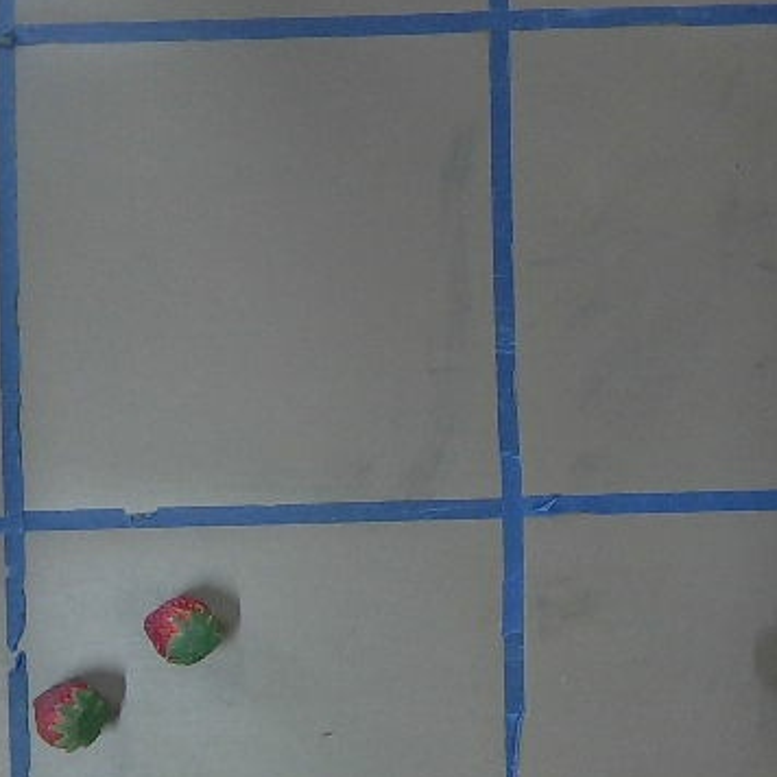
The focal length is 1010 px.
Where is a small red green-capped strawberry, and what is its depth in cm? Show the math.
Position in the image: (182, 627)
Endpoints: (165, 602), (202, 657)
Size in pixels = √((202 - 165)² + (657 - 602)²) = 66 px
Real size ≈ 3.1 cm
Distance from the camera = focal length × real size / size in pixels = 1010 × 3.1 / 66 = 47.4 cm
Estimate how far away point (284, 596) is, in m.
0.498
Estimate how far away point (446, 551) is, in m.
0.498
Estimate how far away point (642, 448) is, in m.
0.497
